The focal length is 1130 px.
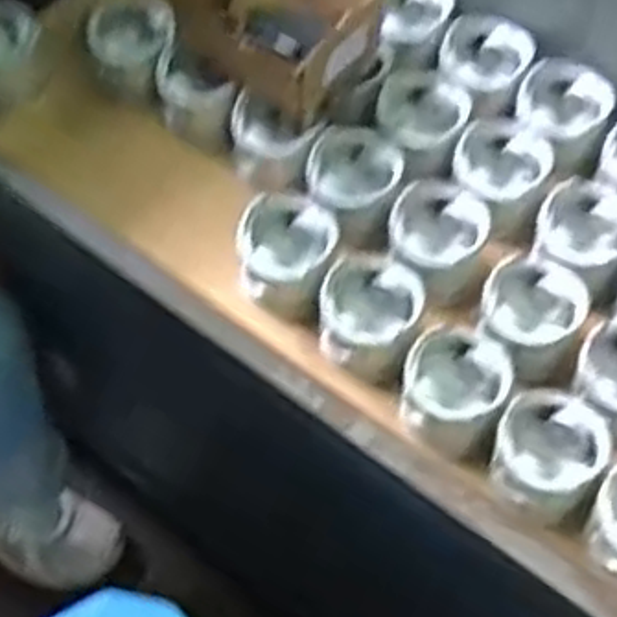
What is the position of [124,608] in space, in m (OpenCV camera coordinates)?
(-0.127, 0.207, 0.782)

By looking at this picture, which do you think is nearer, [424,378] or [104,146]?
[424,378]

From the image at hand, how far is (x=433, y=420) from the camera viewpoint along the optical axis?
1.121 meters

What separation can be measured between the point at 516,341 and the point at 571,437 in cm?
11.4

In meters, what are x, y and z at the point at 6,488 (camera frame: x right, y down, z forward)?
(-0.310, 0.186, 1.170)

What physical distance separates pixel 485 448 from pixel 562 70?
0.474m

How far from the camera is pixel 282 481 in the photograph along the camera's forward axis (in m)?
1.324

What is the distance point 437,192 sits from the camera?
125.3cm

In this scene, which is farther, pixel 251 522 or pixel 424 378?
pixel 251 522

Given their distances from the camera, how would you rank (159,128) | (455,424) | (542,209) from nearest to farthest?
(455,424)
(542,209)
(159,128)

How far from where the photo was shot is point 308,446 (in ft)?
4.325

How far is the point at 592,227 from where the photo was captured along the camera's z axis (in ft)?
4.024

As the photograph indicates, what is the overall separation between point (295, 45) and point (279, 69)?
38mm

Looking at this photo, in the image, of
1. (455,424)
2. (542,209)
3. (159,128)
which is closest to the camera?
(455,424)

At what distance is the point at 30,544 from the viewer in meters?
1.270

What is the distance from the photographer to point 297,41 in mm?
1339

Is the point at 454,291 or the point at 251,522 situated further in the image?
the point at 251,522

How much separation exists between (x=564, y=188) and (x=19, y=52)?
69.0cm

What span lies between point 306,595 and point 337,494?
128mm

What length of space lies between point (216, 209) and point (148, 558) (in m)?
0.417

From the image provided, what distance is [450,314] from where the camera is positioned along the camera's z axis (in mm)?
1197

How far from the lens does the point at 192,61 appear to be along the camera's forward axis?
4.325 feet

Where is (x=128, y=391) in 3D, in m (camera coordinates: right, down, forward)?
(-0.193, 0.089, 1.217)
